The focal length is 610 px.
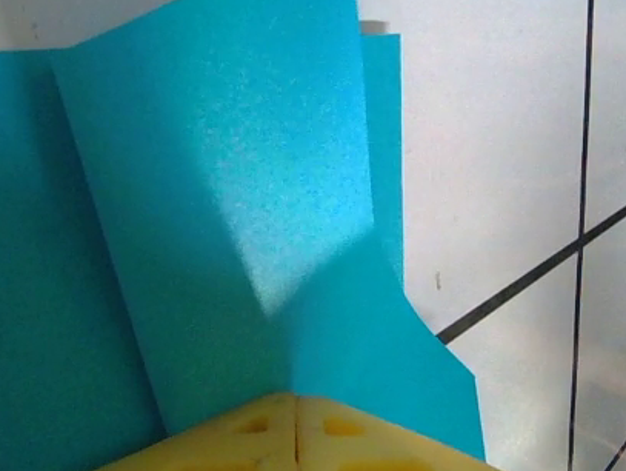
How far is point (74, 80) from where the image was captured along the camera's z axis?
0.061 meters

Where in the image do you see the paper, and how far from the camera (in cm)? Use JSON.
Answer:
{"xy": [237, 219], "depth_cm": 7.7}

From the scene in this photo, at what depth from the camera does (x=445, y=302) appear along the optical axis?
0.424ft

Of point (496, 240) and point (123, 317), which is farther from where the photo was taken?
point (496, 240)

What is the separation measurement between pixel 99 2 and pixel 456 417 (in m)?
0.103

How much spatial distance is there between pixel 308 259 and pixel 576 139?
111mm

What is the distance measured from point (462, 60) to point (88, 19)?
0.078 metres

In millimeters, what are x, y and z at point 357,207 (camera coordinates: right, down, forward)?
(7, -4, 95)

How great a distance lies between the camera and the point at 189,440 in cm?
7.6

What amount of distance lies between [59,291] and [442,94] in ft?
0.262

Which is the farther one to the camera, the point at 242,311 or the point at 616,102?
the point at 616,102

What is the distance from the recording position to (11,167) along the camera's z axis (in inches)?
2.37

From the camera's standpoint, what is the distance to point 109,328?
7.2cm

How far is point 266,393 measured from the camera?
0.287 ft

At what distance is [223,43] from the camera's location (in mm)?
70

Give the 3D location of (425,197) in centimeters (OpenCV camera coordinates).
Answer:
(2.1, -0.7, 11.8)

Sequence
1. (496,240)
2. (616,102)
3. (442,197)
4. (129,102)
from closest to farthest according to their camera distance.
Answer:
(129,102) → (442,197) → (496,240) → (616,102)

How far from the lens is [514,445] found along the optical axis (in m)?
0.169
